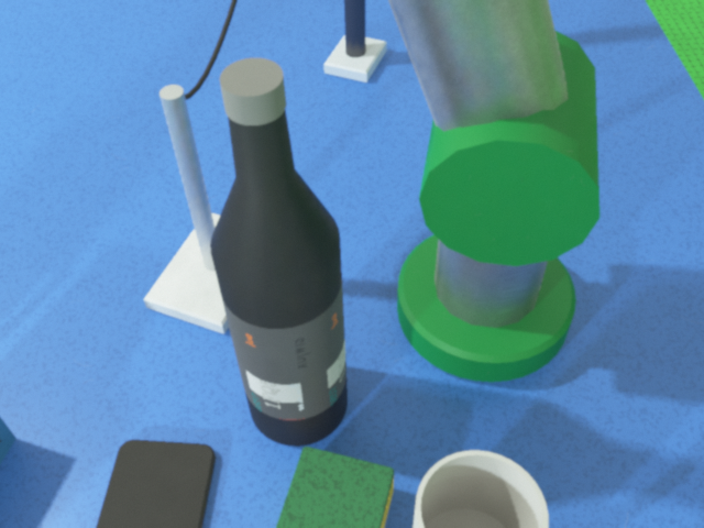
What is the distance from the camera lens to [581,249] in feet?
2.23

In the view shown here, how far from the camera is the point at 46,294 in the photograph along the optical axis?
66.0 centimetres

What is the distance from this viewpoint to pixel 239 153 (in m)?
0.38

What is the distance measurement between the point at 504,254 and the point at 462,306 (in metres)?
0.09

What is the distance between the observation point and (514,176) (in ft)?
1.46

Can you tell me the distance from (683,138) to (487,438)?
40.0 cm

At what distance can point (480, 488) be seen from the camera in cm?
50.1

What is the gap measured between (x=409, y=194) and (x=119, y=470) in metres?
0.36

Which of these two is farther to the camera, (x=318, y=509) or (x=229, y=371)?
(x=229, y=371)

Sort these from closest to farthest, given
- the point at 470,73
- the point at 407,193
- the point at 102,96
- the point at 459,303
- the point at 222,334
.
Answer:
1. the point at 470,73
2. the point at 459,303
3. the point at 222,334
4. the point at 407,193
5. the point at 102,96

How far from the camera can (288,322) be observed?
445 millimetres

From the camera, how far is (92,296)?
25.89 inches

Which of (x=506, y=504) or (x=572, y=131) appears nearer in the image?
(x=572, y=131)

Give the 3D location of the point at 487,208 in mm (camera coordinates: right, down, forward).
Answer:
(82, -34, 467)

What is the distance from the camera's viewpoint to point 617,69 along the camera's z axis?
846 mm

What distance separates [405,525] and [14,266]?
0.41 meters

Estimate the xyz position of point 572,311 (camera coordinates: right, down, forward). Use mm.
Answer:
(170, 37, 597)

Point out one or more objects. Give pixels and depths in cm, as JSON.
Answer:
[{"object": "bottle", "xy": [278, 268], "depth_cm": 41.5}]
